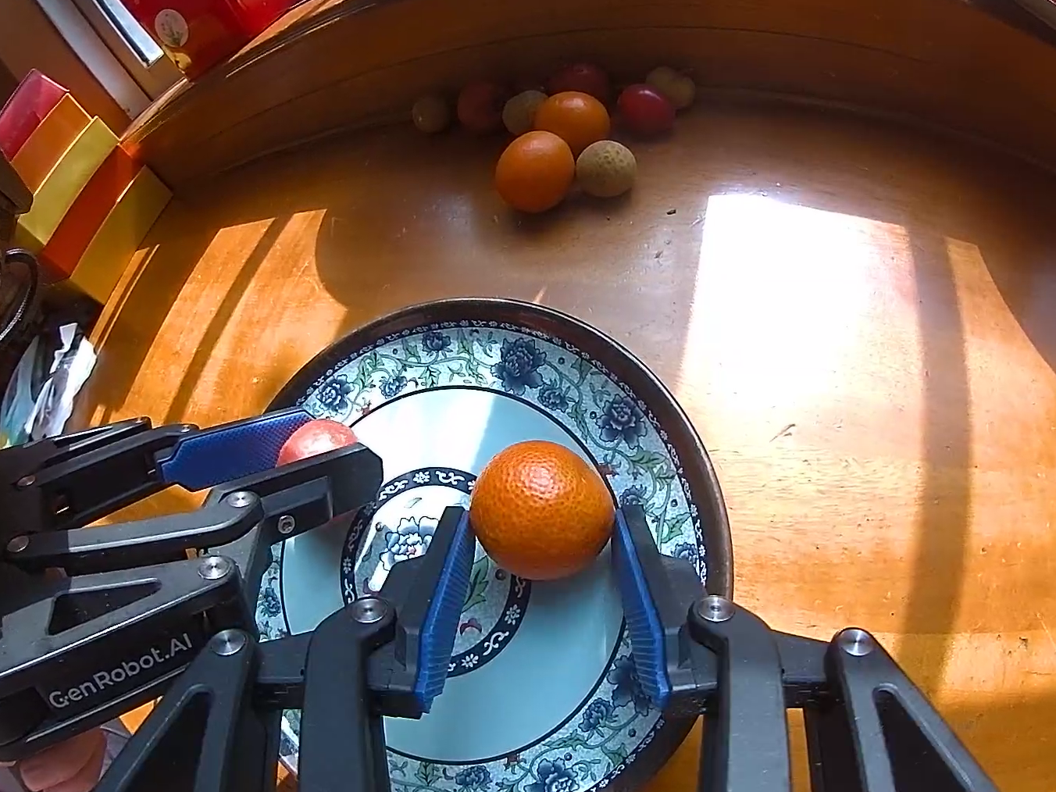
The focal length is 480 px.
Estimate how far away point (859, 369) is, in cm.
13.6
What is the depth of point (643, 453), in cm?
13.3
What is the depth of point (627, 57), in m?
0.205
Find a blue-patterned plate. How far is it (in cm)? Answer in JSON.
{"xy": [542, 729], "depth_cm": 11.0}
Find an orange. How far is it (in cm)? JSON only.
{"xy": [542, 511], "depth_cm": 10.5}
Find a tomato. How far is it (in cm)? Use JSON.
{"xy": [646, 112], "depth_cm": 19.4}
